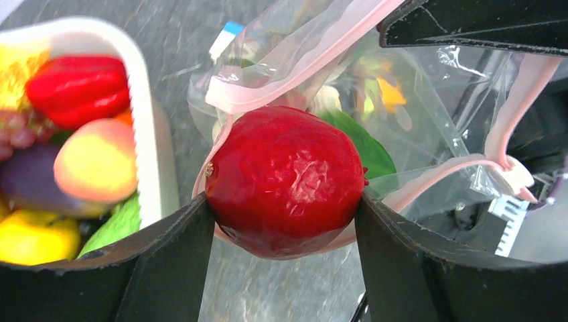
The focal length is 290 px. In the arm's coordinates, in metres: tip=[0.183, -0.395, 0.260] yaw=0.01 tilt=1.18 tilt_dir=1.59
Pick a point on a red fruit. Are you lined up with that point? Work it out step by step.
Red fruit: pixel (285, 180)
Where the gripper would land if lowered straight down: (284, 198)
Error right in the picture ≈ 0.002 m
Error up in the picture ≈ 0.000 m
Picture right, in the arm's axes = (cos(yaw), sin(yaw)) = (cos(0.01), sin(0.01)) = (1.000, 0.010)
Picture up, in the arm's axes = (-sin(yaw), cos(yaw)) = (-0.010, 1.000)
Move = error right · picture right + error up · picture up = 0.002 · (1.000, 0.010) + 0.000 · (-0.010, 1.000) = (0.002, 0.000) m
Goal = tip + move = (0.183, -0.395) + (0.002, 0.000) = (0.185, -0.395) m
Length of the move = √(0.002² + 0.000²) = 0.002 m
Lined up (within 0.02 m)? 0.002 < 0.02, so yes
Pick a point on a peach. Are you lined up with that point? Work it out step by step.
Peach: pixel (95, 161)
Where the gripper would land if lowered straight down: (284, 198)
Error right in the picture ≈ -0.167 m
Error up in the picture ≈ 0.050 m
Picture right, in the arm's axes = (cos(yaw), sin(yaw)) = (cos(0.01), sin(0.01)) = (1.000, 0.010)
Picture up, in the arm's axes = (-sin(yaw), cos(yaw)) = (-0.010, 1.000)
Move = error right · picture right + error up · picture up = -0.167 · (1.000, 0.010) + 0.050 · (-0.010, 1.000) = (-0.168, 0.048) m
Goal = tip + move = (0.183, -0.395) + (-0.168, 0.048) = (0.015, -0.347) m
Length of the move = √((-0.168)² + 0.048²) = 0.175 m
Lined up (within 0.02 m)? 0.175 ≥ 0.02, so no
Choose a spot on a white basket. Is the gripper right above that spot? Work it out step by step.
White basket: pixel (76, 35)
Where the gripper would land if lowered straight down: (284, 198)
Error right in the picture ≈ -0.223 m
Error up in the picture ≈ 0.193 m
Picture right, in the arm's axes = (cos(yaw), sin(yaw)) = (cos(0.01), sin(0.01)) = (1.000, 0.010)
Picture up, in the arm's axes = (-sin(yaw), cos(yaw)) = (-0.010, 1.000)
Move = error right · picture right + error up · picture up = -0.223 · (1.000, 0.010) + 0.193 · (-0.010, 1.000) = (-0.225, 0.191) m
Goal = tip + move = (0.183, -0.395) + (-0.225, 0.191) = (-0.042, -0.204) m
Length of the move = √((-0.225)² + 0.191²) = 0.295 m
Lined up (within 0.02 m)? 0.295 ≥ 0.02, so no
